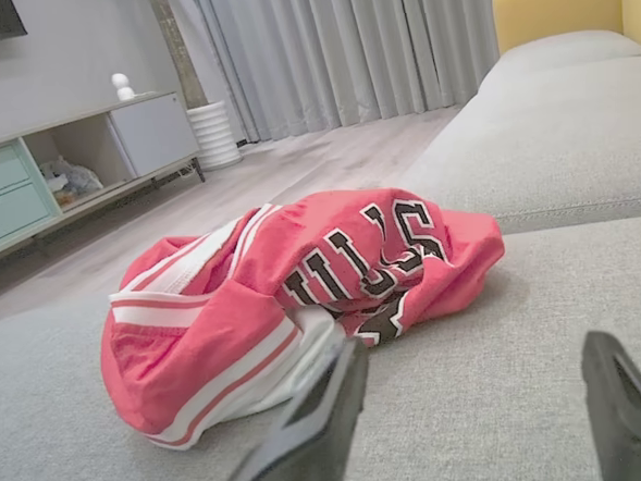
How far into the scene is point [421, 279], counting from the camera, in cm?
31.9cm

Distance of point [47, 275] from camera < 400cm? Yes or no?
yes

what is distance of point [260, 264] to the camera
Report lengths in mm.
292mm

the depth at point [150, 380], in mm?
262mm

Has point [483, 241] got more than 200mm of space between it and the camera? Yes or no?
yes

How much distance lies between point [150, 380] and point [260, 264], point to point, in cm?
7.4cm

